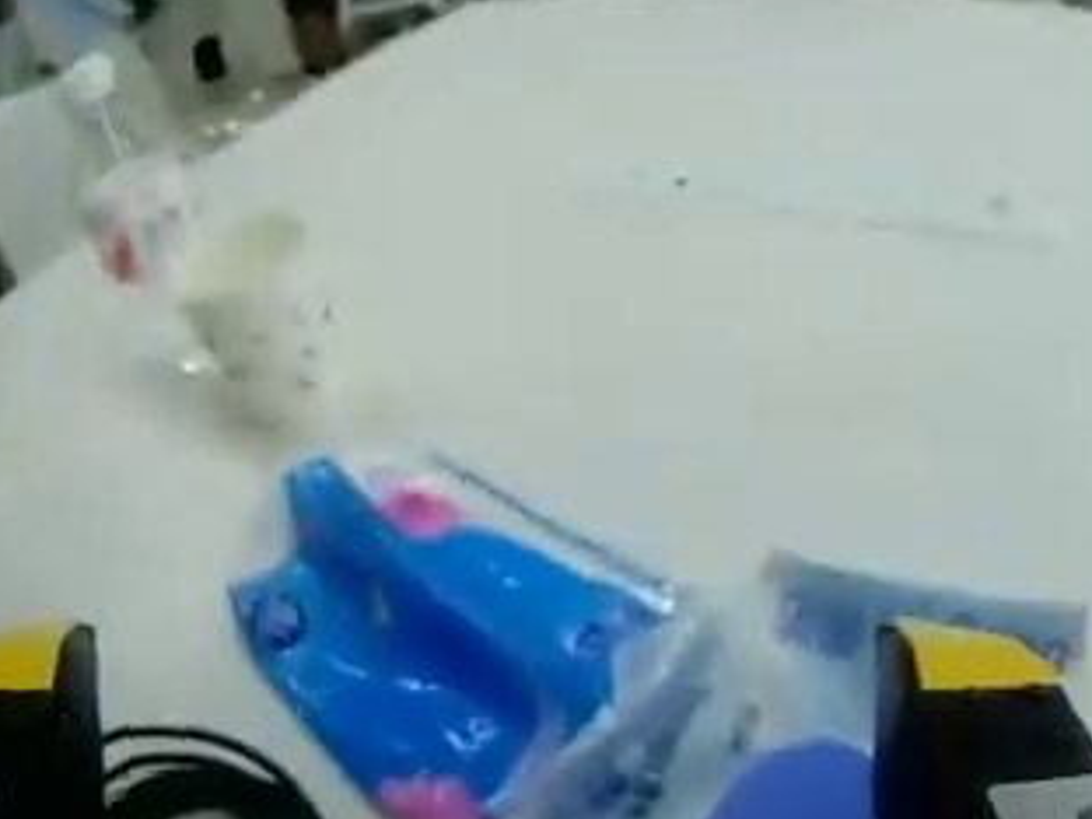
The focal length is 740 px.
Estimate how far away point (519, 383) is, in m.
0.320
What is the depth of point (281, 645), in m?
0.218
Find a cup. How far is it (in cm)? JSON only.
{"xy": [250, 299], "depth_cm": 28.6}
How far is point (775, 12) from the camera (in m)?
0.744
